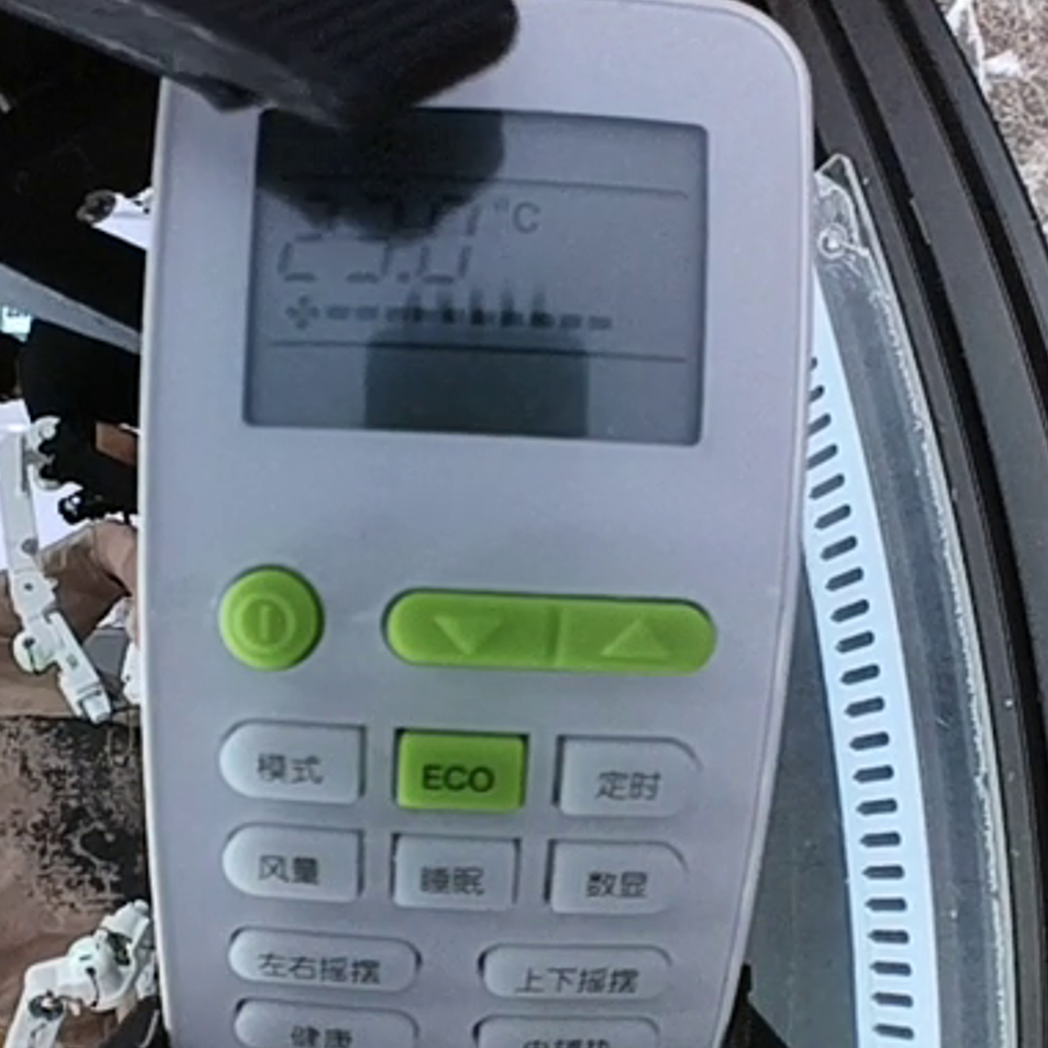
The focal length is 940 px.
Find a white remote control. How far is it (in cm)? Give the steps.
Pixel: (479, 353)
Edge pixels: (144, 601), (791, 611)
Apparent span = √((791 - 144)² + (611 - 601)²) = 647 px
Actual span ≈ 5.3 cm
Distance from the camera = focal length × actual span / apparent span = 940 × 5.3 / 647 = 7.7 cm
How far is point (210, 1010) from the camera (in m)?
0.080
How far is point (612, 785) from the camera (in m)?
0.075
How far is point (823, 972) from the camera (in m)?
0.294
